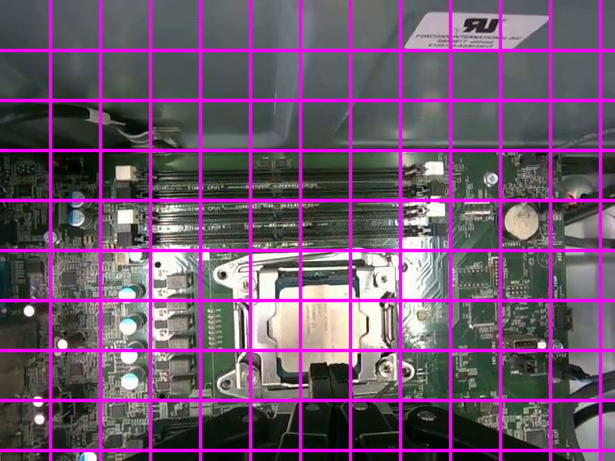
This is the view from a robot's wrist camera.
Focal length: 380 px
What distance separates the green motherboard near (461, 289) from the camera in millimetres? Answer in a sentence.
It's roughly 206 millimeters from the lens.

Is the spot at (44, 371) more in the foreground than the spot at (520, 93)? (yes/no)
no

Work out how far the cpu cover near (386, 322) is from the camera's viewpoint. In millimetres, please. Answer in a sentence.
I'd say 196 millimeters.

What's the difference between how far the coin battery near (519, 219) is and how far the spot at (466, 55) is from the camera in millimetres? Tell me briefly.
Looks like 100 millimeters.

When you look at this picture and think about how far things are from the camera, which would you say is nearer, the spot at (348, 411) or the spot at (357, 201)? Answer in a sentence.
I'd say the spot at (348, 411).

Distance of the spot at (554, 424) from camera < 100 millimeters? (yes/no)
no

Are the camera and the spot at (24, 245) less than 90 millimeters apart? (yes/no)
no

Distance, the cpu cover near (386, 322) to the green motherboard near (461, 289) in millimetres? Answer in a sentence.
My estimate is 47 millimeters.

